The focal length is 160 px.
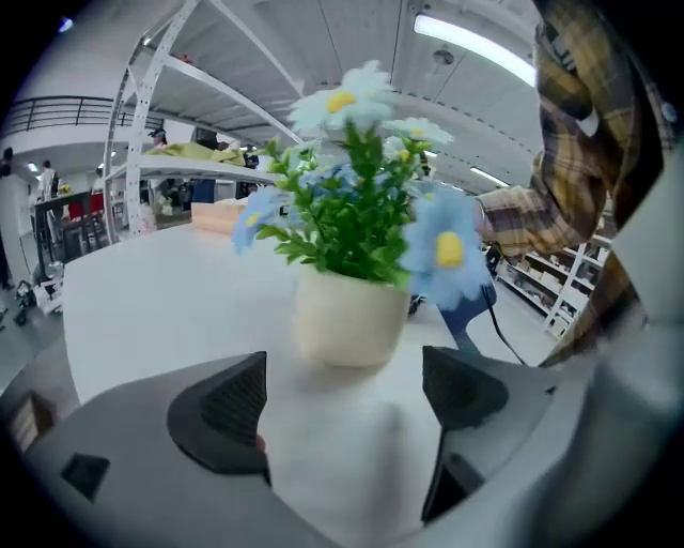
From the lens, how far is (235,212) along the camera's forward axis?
36.5 centimetres

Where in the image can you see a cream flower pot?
(348, 318)

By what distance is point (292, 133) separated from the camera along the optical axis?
3.597 ft

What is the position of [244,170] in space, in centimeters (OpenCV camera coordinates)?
(-59.1, -60.5, 77.6)

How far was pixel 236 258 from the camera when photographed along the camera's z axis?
0.272 metres

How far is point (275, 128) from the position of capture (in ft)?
3.267

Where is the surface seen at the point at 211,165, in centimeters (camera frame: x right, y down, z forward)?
(-65.7, -53.1, 57.6)

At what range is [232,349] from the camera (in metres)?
0.112

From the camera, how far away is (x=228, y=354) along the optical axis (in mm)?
106

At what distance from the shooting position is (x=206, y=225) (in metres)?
0.402

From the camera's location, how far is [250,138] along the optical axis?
120.2cm
